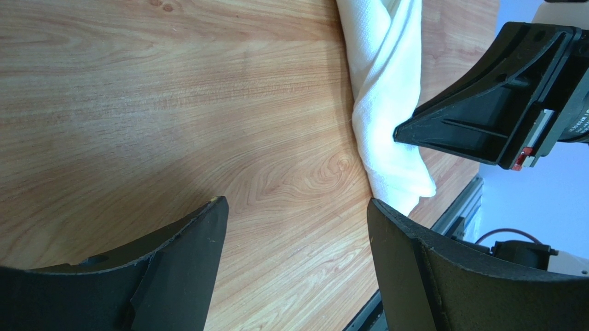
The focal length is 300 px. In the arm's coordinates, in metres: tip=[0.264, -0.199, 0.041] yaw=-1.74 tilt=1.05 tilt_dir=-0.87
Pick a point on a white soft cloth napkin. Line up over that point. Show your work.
White soft cloth napkin: at (381, 22)
Where the gripper would land: (251, 194)
Offset right in the picture ~ 0.084 m
Offset up in the picture ~ 0.108 m
Picture right, in the arm's axes = (cos(yaw), sin(yaw)) = (cos(-1.74), sin(-1.74)) = (-0.168, -0.986)
Picture up, in the arm's axes = (-sin(yaw), cos(yaw)) = (0.986, -0.168)
Move = offset right * picture right + offset up * picture up = 0.084 * (-0.168, -0.986) + 0.108 * (0.986, -0.168) = (0.092, -0.101) m
New position = tip + move = (0.264, -0.199) + (0.092, -0.101) = (0.356, -0.300) m
Length of the move = sqrt(0.092**2 + (-0.101)**2) = 0.137 m
Lined up already (within 0.02 m)? 0.137 >= 0.02, so no
